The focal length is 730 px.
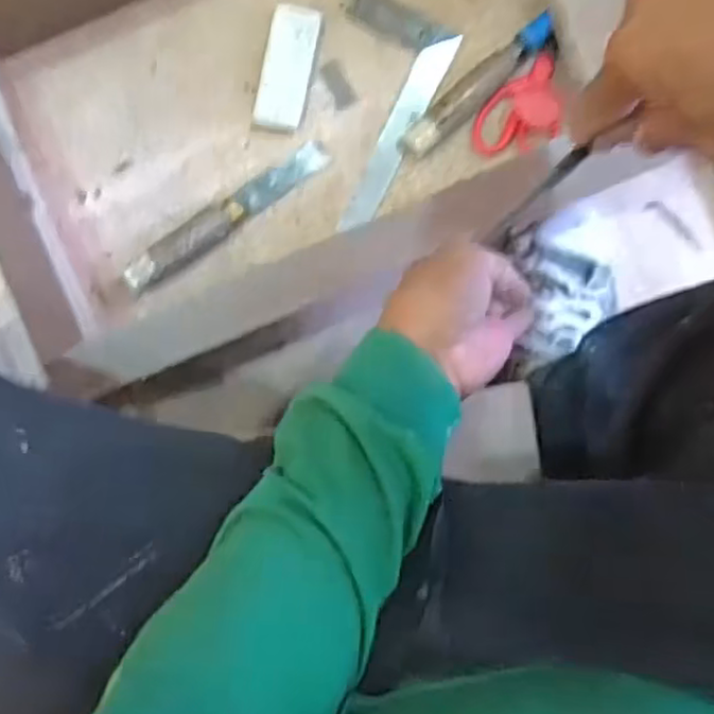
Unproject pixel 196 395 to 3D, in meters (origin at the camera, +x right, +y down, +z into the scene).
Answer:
(-0.139, 0.033, 0.625)

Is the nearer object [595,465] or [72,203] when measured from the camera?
[595,465]

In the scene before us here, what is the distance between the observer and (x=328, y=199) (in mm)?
635

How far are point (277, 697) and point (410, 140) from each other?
0.458 meters

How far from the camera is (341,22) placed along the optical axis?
615 millimetres

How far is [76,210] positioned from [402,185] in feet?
0.943

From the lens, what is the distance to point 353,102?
622 mm

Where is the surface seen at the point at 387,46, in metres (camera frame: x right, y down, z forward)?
(0.027, -0.272, 0.620)

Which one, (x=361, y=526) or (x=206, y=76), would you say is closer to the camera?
(x=361, y=526)

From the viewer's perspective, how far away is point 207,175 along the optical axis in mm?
628

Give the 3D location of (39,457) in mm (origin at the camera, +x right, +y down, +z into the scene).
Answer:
(-166, 53, 378)

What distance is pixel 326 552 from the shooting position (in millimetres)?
351

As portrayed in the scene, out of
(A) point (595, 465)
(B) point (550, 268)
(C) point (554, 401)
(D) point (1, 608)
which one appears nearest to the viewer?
(D) point (1, 608)

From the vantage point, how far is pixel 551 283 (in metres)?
0.601

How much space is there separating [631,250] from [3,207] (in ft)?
1.739

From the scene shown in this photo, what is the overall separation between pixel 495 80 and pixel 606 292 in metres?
0.204

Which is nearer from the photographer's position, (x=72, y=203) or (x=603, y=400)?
(x=603, y=400)

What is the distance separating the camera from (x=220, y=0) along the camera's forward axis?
61.3cm

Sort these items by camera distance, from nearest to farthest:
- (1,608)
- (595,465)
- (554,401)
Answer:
(1,608) < (595,465) < (554,401)

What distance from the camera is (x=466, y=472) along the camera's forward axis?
510mm

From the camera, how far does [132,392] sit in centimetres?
60.0

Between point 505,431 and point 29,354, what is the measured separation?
33.4 centimetres

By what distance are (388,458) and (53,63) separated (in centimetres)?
47.0
